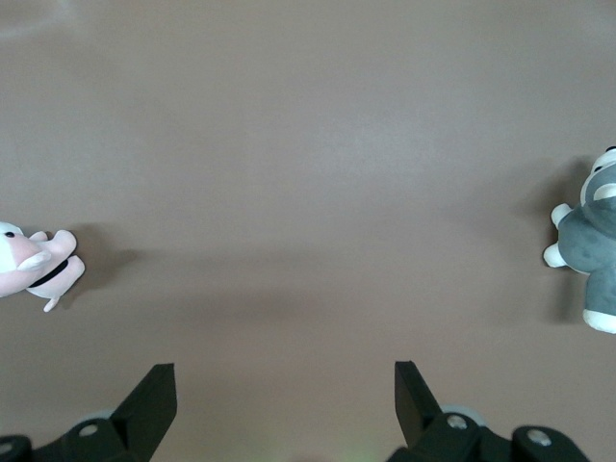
So how far away from us is the surface at column 248, row 50 in this picture (inches)? Roughly is fine. 25 inches.
depth check: the surface at column 427, row 402 vs the surface at column 367, row 339, which is farther The surface at column 367, row 339.
Need depth of the surface at column 354, row 110 from the camera. (Unit: inches) Roughly is fine. 25 inches.
Between the surface at column 489, row 141 and the surface at column 427, row 402, how far is it (inches)? Roughly is fine. 25 inches.
